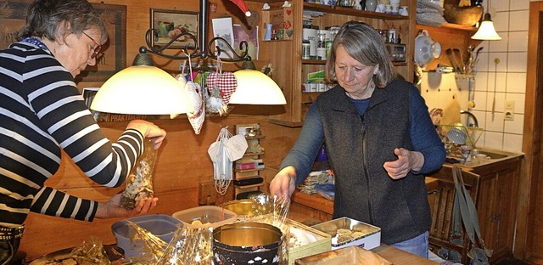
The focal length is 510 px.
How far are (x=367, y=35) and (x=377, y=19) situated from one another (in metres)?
1.51

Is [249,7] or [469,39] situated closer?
[249,7]

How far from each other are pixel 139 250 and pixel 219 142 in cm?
120

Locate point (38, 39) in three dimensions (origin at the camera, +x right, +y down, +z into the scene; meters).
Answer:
(-0.65, -0.26, 1.42)

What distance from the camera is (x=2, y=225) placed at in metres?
1.38

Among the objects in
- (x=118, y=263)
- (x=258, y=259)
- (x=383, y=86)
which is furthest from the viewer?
(x=383, y=86)

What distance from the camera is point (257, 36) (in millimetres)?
2828

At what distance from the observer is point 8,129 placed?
131 centimetres

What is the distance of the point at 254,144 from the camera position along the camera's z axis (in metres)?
2.85

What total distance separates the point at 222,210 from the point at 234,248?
646mm

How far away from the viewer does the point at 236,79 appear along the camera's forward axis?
169 centimetres

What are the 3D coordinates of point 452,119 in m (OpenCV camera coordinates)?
(1.49, -0.11, 4.15)

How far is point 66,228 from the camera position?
231 cm

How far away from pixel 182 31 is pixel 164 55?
1.02 m

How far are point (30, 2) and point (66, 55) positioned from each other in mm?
833

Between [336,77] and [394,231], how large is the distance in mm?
639

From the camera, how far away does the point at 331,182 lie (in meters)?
2.98

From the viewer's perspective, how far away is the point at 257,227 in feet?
4.19

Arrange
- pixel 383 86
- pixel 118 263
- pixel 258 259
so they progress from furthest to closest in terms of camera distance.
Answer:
pixel 383 86
pixel 118 263
pixel 258 259

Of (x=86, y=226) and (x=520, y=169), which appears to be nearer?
(x=86, y=226)

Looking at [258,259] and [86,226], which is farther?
[86,226]

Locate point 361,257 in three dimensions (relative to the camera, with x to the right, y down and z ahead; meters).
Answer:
(0.24, 0.34, 1.36)

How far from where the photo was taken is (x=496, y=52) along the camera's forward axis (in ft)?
13.6
